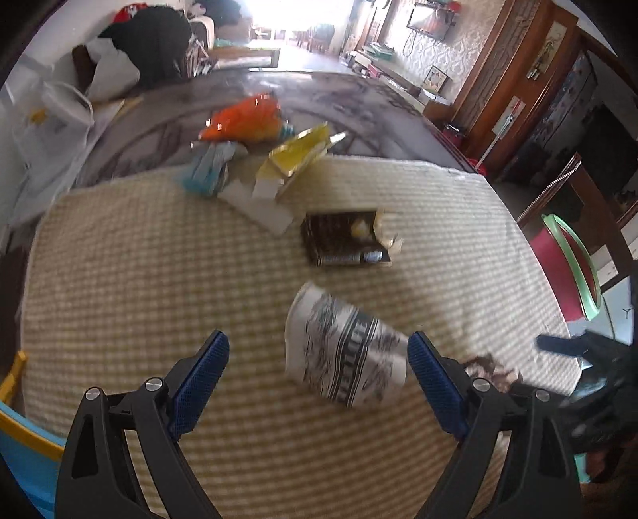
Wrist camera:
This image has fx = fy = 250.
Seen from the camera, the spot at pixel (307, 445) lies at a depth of 0.140 m.
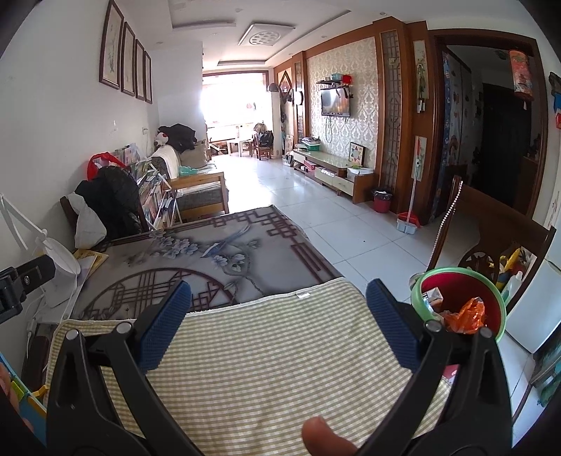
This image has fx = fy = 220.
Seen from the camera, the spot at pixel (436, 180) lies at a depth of 1.844 m.
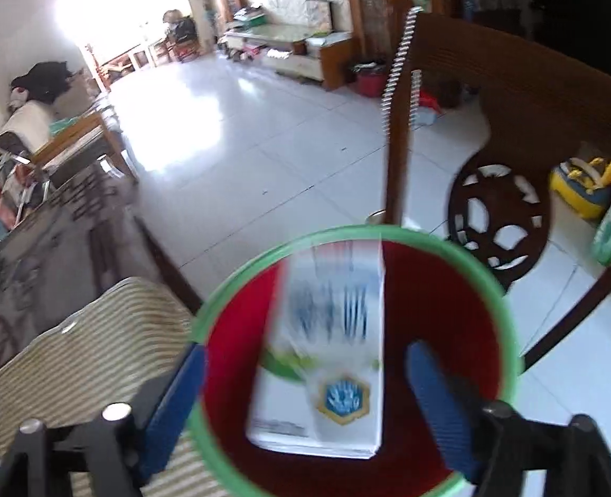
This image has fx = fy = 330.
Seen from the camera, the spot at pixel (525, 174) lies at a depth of 0.326 m.
